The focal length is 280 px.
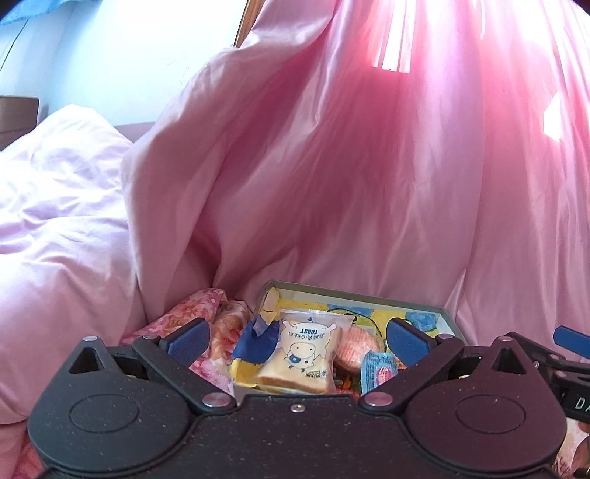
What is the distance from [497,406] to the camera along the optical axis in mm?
48

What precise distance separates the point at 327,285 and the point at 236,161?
0.28 metres

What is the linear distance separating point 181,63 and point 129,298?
648 mm

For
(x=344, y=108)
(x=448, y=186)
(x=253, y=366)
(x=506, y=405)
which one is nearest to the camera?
(x=506, y=405)

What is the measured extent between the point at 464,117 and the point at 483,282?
1.103 feet

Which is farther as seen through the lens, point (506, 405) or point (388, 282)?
point (388, 282)

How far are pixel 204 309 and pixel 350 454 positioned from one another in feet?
1.16

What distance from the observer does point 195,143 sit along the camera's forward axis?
0.32 meters

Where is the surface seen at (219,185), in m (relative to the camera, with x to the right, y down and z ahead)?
(-0.115, -0.103, 0.388)

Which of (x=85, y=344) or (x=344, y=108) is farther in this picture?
(x=344, y=108)

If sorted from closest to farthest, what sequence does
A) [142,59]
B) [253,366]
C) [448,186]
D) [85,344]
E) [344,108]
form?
[85,344] → [253,366] → [448,186] → [344,108] → [142,59]

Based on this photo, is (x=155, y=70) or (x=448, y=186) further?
(x=155, y=70)

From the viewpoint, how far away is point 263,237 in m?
0.48

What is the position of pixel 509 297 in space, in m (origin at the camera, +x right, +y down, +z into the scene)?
(0.468, 0.095, 0.471)

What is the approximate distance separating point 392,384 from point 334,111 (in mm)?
443

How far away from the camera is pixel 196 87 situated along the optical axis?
278 millimetres

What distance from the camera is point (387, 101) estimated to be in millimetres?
507

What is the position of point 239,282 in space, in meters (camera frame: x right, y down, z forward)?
(-0.103, 0.049, 0.482)

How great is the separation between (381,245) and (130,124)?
0.74 m

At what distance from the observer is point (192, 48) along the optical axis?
0.55 meters

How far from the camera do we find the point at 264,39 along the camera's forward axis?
0.32m

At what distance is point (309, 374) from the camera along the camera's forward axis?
280 mm

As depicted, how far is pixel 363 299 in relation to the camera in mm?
489
